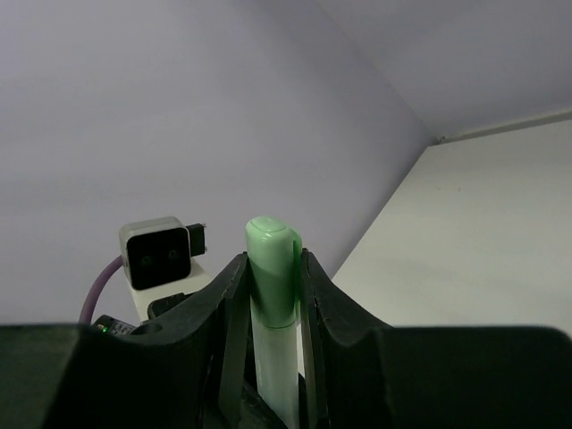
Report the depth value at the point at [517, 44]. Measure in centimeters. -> 54.3 centimeters
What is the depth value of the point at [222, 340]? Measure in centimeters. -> 8.4 centimeters
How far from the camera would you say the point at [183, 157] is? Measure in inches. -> 25.4 inches
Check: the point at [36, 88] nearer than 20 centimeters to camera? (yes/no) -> no
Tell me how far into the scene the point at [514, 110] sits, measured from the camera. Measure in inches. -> 25.3 inches
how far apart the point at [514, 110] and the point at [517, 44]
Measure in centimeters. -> 13.7 centimeters
